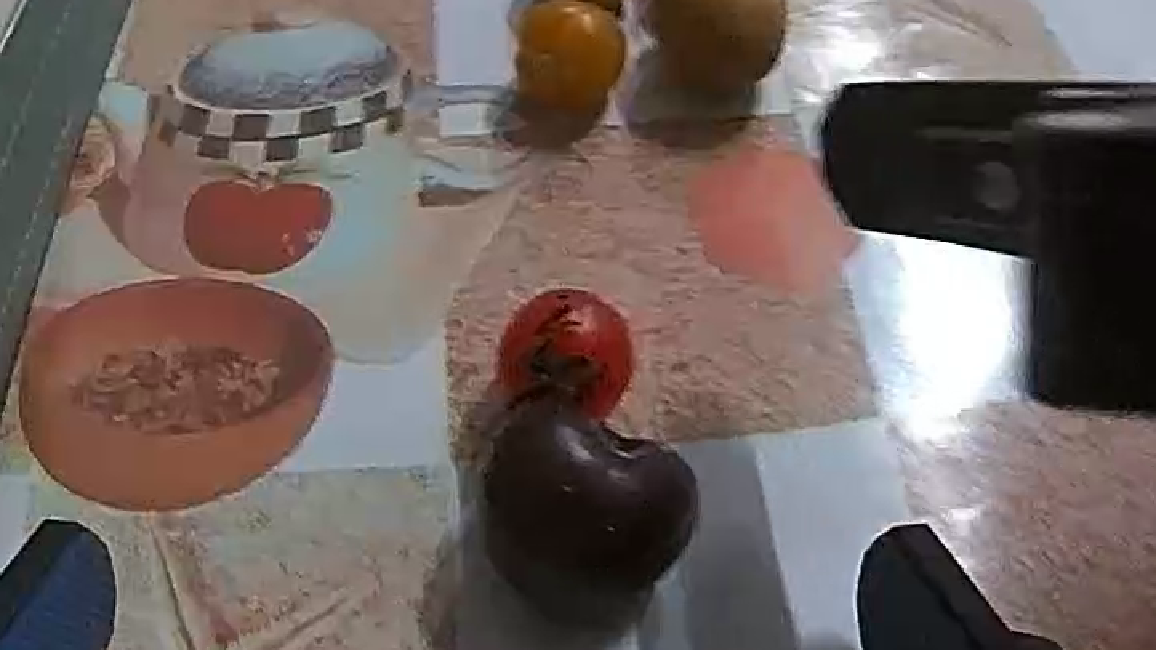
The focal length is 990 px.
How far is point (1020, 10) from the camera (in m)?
0.19
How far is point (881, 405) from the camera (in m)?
0.14
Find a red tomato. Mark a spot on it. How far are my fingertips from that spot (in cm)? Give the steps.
Where the fingertips would meet: at (482, 514), depth ~ 13.1 cm
Red tomato: at (567, 337), depth ~ 13.2 cm
Ahead = object depth - fingertip depth = 13.2 - 13.1 = 0.1 cm
Right of the fingertips ~ 1.1 cm
Down from the fingertips ~ -2.4 cm
Straight-line distance = sqrt(ahead**2 + right**2 + down**2) = sqrt(0.1**2 + 1.1**2 + (-2.4)**2) = 2.6 cm
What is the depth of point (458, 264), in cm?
15.9
